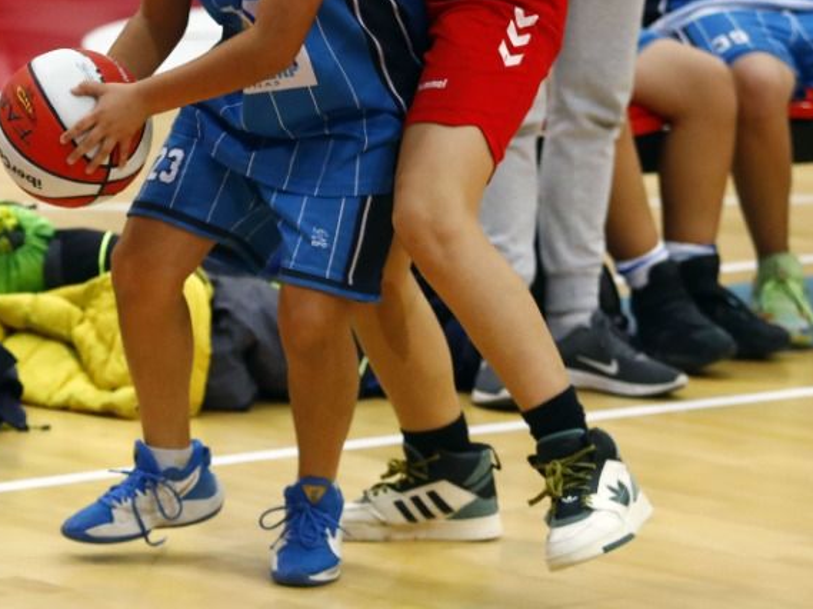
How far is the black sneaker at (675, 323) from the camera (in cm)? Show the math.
Edge pixels: (650, 267), (718, 362)
True span across the line of sight ≈ 24.0 cm
Span in the image = √((718 - 650)² + (362 - 267)²) = 117 px
Focal length ≈ 3370 px
Depth = focal length · true span / span in the image = 3370 · 24.0 / 117 = 691.3 cm
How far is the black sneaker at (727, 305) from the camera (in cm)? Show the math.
Edge pixels: (683, 256), (771, 357)
True span across the line of sight ≈ 28.1 cm
Span in the image = √((771 - 683)² + (357 - 256)²) = 134 px
Depth = focal length · true span / span in the image = 3370 · 28.1 / 134 = 706.7 cm
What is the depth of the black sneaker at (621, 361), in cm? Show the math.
Edge pixels: (573, 327), (670, 397)
True span across the line of sight ≈ 23.5 cm
Span in the image = √((670 - 573)² + (397 - 327)²) = 120 px
Depth = focal length · true span / span in the image = 3370 · 23.5 / 120 = 660.0 cm
